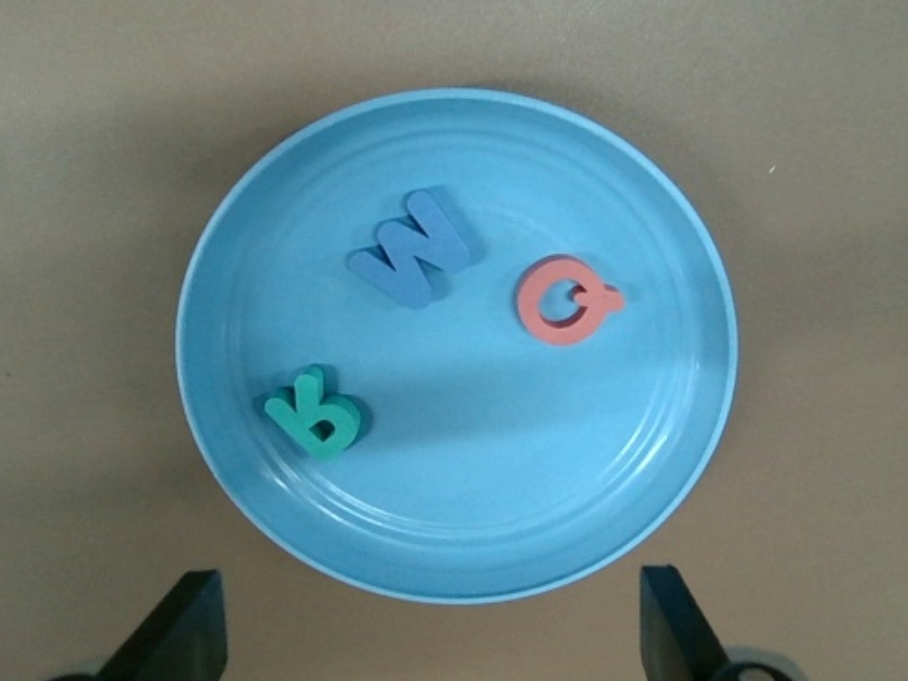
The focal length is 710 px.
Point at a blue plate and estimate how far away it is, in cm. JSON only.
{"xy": [516, 459], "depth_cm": 28.4}
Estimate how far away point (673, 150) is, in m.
0.249
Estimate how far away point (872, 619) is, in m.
0.320
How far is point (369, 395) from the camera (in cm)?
27.4
